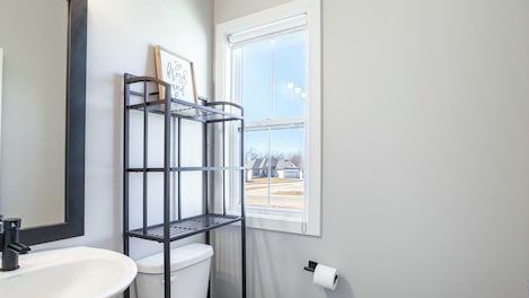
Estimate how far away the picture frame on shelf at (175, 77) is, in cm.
163.0
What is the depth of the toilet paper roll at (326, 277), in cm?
147.0
